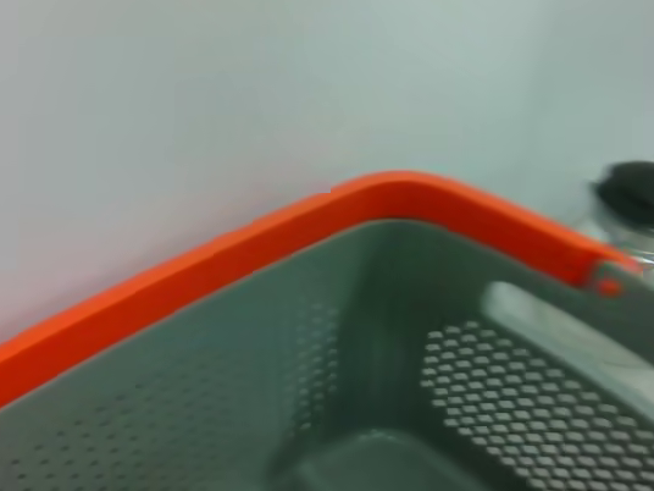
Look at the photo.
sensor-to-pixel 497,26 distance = 43.8 cm
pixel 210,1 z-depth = 29.6 cm
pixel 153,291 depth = 31.7 cm
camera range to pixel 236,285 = 34.8 cm
